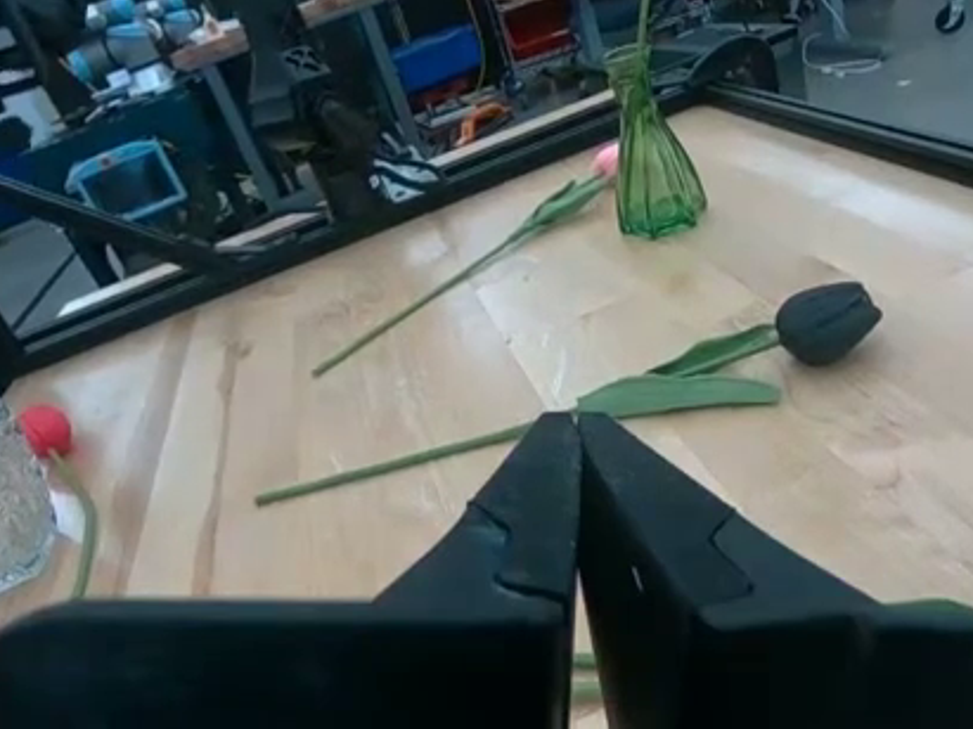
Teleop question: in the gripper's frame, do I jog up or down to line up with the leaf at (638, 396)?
Down
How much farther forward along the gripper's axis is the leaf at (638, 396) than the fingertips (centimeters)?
24.7 centimeters
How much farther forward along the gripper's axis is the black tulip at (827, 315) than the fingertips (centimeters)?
23.4 centimeters
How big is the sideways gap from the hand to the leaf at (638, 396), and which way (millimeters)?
Right: 54 millimeters
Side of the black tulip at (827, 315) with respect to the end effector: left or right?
Right
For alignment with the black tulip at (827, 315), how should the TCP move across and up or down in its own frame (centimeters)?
Right: 13.7 centimeters and down: 7.2 centimeters
